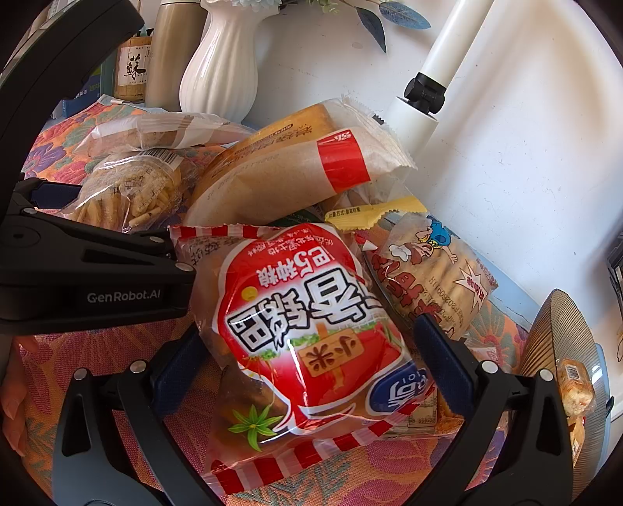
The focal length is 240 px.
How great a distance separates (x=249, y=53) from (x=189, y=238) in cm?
22.0

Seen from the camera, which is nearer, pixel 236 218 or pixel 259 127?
pixel 236 218

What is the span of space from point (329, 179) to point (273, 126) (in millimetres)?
79

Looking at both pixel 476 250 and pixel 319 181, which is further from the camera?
pixel 476 250

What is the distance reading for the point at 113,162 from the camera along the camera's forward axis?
4.14 inches

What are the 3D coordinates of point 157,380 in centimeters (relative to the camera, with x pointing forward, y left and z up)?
(5.6, 4.8, -4.1)

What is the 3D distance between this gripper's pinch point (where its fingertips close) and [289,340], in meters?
0.067

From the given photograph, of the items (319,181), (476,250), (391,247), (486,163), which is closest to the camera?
(319,181)

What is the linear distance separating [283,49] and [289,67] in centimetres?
2.8

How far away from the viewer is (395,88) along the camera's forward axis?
0.689 ft

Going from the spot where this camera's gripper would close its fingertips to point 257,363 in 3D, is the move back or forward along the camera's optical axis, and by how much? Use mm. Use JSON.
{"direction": "back", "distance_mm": 65}

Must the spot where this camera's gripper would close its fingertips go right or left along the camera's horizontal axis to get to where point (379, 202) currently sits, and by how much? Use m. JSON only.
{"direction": "right", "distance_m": 0.037}

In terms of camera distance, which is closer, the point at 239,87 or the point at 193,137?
the point at 193,137

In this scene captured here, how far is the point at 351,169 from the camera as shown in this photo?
0.091 meters

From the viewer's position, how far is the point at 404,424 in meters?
0.088

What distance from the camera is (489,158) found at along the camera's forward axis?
0.208 m

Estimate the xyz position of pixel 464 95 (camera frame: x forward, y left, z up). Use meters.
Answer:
(0.181, -0.167, 0.168)

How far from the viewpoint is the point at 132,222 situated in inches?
4.01

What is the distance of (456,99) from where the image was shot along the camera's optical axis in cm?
18.8

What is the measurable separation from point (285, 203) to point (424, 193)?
0.231m

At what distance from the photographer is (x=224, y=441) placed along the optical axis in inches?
2.83

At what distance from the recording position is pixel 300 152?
96mm

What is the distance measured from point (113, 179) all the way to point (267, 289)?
0.114m

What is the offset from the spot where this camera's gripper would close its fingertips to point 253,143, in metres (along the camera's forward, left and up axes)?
(0.009, 0.037, 0.104)

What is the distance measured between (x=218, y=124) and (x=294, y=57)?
19.0 centimetres

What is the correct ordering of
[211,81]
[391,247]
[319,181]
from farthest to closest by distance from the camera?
[211,81] > [391,247] > [319,181]

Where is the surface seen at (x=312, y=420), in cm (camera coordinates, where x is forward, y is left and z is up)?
(5.5, -0.1, -4.8)
